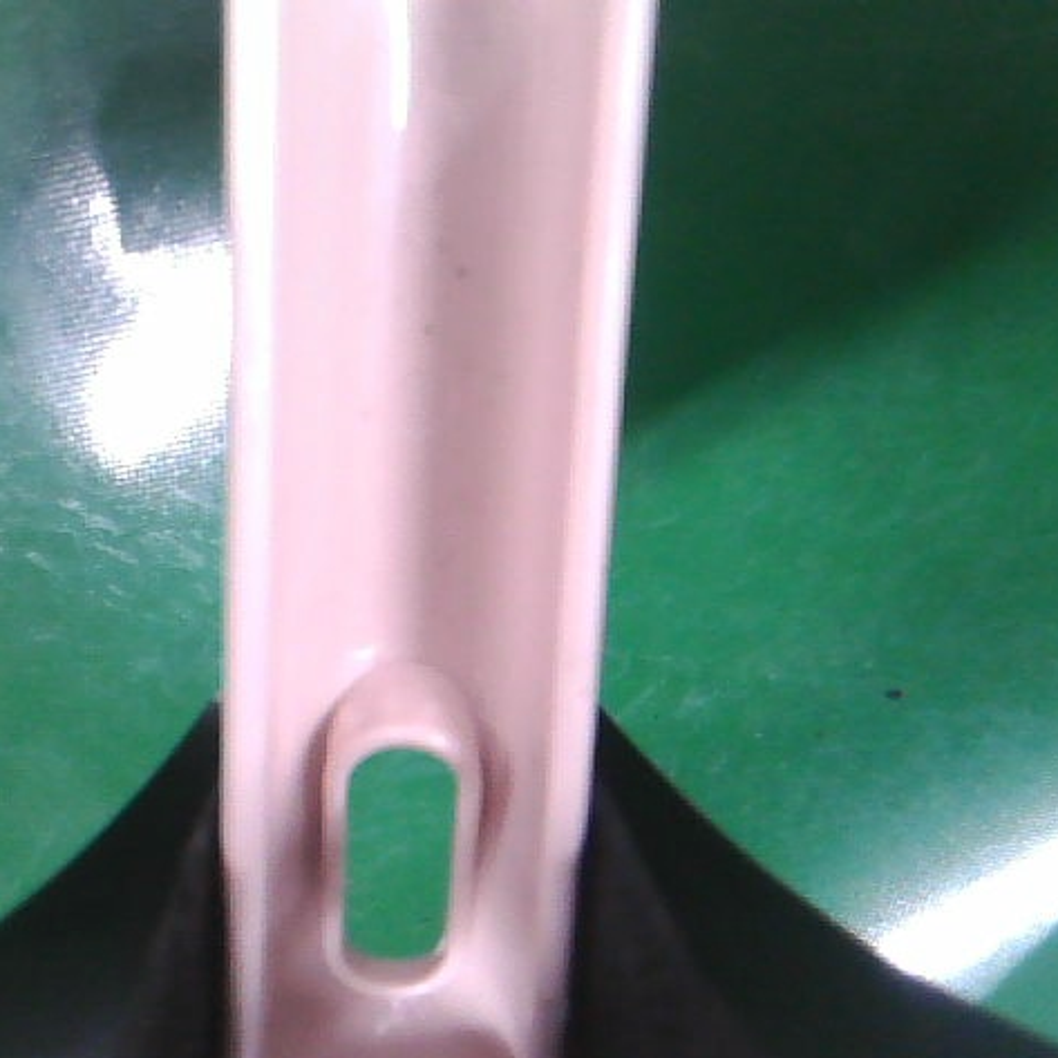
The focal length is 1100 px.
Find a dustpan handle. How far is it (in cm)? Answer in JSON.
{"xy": [432, 166], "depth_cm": 11.1}
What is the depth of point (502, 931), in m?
0.075
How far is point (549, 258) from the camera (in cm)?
10.4
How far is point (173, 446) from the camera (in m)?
0.178
